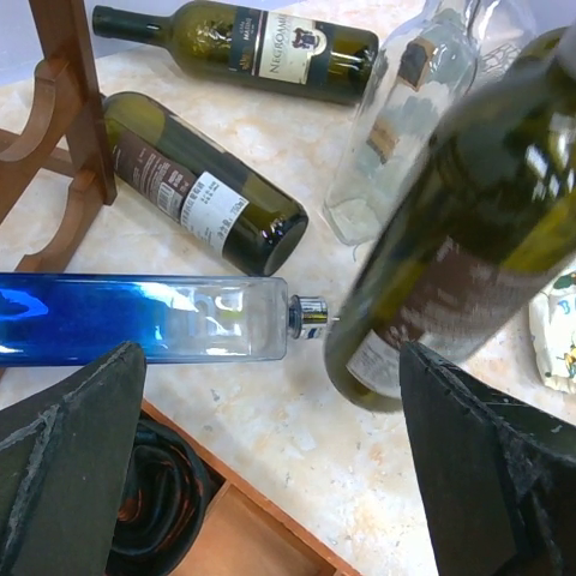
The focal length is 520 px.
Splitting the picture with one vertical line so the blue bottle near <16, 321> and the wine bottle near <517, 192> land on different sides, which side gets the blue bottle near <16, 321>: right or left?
left
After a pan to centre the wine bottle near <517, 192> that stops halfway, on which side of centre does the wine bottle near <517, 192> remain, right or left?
right
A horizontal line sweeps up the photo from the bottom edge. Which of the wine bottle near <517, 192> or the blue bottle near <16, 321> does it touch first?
the blue bottle
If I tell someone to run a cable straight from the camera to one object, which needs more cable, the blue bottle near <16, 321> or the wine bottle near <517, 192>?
the blue bottle
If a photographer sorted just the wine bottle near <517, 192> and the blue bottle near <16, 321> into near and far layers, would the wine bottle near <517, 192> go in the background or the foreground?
the foreground
